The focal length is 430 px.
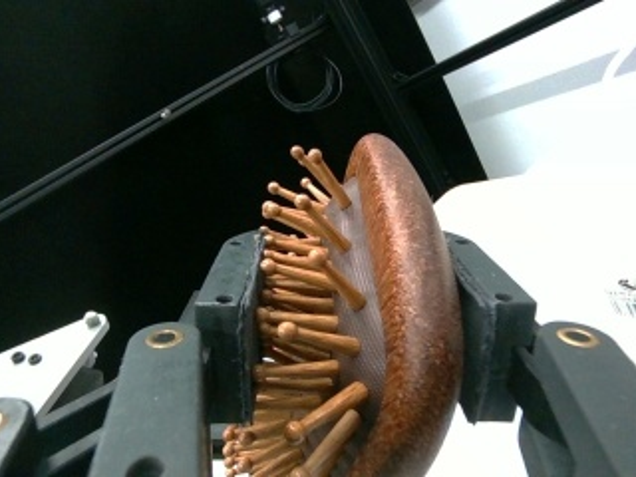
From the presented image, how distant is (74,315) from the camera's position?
46.88 inches

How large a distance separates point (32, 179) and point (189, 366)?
1.292m

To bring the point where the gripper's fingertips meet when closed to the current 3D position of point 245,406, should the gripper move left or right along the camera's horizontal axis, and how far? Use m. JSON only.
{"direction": "left", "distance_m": 0.020}

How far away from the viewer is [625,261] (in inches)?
7.76

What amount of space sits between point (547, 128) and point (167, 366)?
1.685 metres

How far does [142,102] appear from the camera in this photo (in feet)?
4.077

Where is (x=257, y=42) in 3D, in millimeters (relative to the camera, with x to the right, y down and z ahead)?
(-203, -653, 1430)

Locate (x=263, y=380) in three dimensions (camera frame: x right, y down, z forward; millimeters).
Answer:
(-11, 28, 86)

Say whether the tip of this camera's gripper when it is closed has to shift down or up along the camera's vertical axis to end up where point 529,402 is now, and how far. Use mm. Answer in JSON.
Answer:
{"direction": "down", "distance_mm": 21}

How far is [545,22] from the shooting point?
1027 millimetres

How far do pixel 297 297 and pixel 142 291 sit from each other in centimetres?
129.3

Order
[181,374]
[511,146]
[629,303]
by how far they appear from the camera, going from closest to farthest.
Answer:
[181,374], [629,303], [511,146]

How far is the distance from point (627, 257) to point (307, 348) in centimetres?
17.7

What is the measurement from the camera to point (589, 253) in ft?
0.687

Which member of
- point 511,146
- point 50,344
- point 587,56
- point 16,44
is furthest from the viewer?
point 511,146

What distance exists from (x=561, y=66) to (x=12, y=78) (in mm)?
1574

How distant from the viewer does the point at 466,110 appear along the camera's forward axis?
5.548 ft

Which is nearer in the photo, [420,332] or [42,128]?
[420,332]

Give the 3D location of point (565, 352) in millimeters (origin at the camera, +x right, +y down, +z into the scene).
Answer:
(38, 18, 68)

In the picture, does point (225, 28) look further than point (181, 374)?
Yes

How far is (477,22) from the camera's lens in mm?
1424

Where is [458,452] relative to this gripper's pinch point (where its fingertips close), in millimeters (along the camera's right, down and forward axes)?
(77, 121, 146)

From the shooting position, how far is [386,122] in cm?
157.0

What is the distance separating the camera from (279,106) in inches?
58.38

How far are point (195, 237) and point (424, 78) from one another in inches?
35.05

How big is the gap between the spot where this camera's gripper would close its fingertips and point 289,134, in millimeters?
1444

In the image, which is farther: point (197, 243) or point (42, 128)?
point (197, 243)
